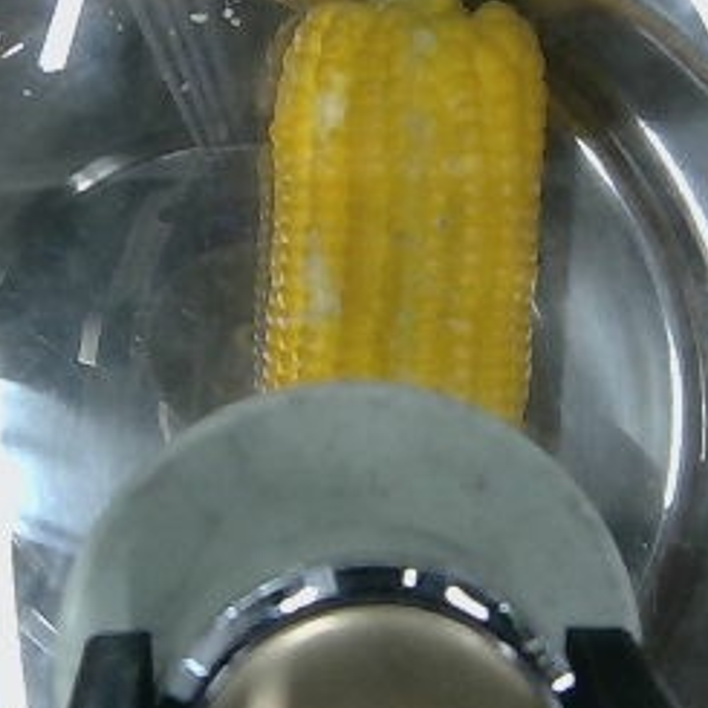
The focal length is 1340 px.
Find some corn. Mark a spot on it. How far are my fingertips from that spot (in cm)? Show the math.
Where the fingertips would meet: at (356, 703), depth ≈ 16.0 cm
Corn: at (408, 125), depth ≈ 23.2 cm
Forward = object depth - fingertip depth = 23.2 - 16.0 = 7.2 cm
Right of the fingertips ≈ 1.4 cm
Down from the fingertips ≈ -7.4 cm
Total distance = √(forward² + right² + down²) = √(7.2² + 1.4² + (-7.4)²) = 10.4 cm
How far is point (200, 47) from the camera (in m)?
0.259
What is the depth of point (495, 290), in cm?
23.9
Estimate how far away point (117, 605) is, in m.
0.157
